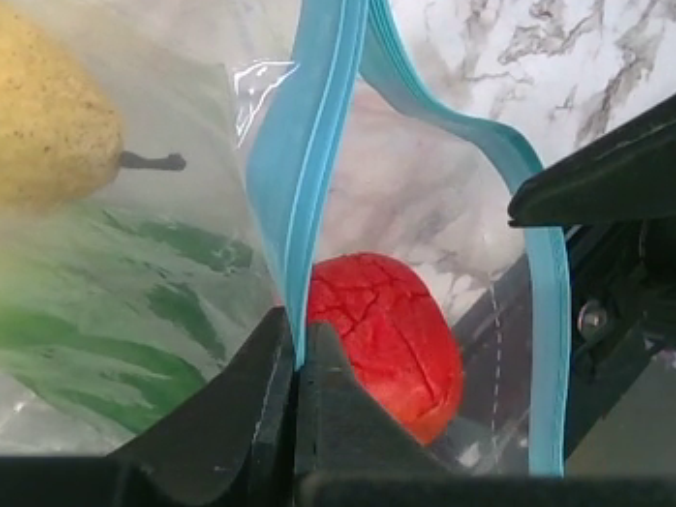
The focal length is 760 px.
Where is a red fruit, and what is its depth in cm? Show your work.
Pixel: (403, 351)
Edge pixels: (331, 260), (457, 410)
Apparent size = sqrt((457 - 331)**2 + (410 - 260)**2) = 196 px
True size ~ 6.0 cm
Depth = focal length * true size / apparent size = 760 * 6.0 / 196 = 23.3 cm
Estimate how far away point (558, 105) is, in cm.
49.5
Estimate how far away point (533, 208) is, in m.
0.173
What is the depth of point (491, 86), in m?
0.459
